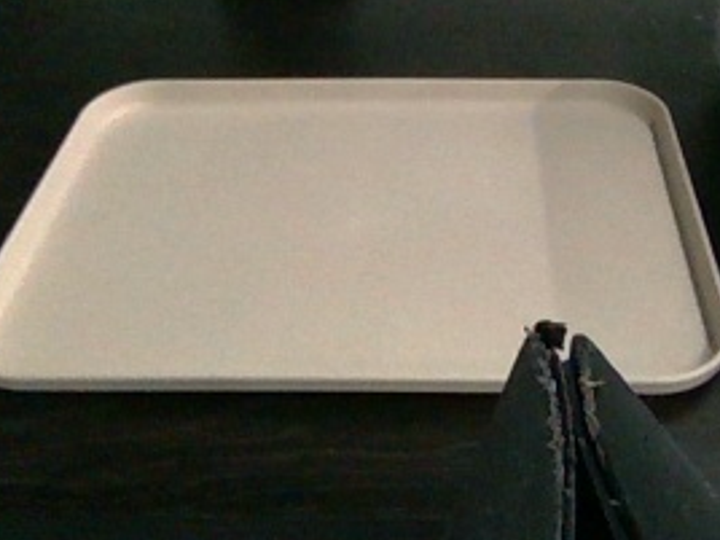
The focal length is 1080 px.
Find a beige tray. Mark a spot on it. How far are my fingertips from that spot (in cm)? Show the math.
Where the fingertips would meet: at (553, 359), depth ≈ 10.0 cm
Beige tray: at (221, 237), depth ≈ 48.6 cm
Ahead = object depth - fingertip depth = 48.6 - 10.0 = 38.6 cm
Right of the fingertips ≈ -11.6 cm
Down from the fingertips ≈ 3.2 cm
Distance = √(ahead² + right² + down²) = √(38.6² + (-11.6)² + 3.2²) = 40.4 cm
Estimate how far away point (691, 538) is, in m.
0.072
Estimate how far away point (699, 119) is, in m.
0.561
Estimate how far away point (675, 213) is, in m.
0.489
